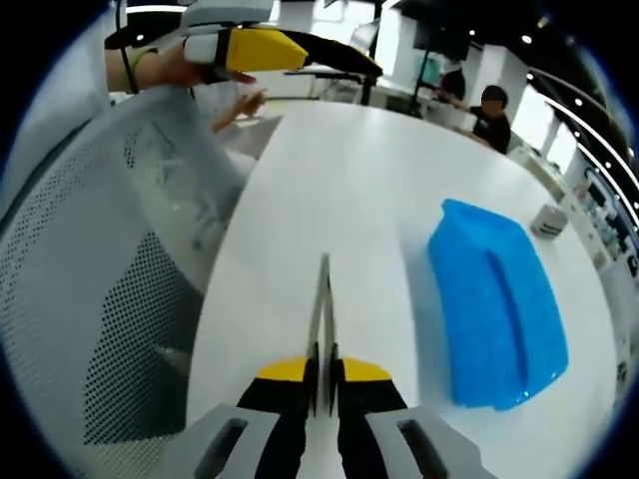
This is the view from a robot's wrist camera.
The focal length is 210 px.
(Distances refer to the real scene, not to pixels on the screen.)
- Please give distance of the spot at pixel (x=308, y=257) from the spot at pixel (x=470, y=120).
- 4.32 metres
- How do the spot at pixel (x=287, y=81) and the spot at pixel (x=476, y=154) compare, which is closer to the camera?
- the spot at pixel (x=476, y=154)
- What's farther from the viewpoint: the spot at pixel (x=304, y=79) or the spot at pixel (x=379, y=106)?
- the spot at pixel (x=304, y=79)
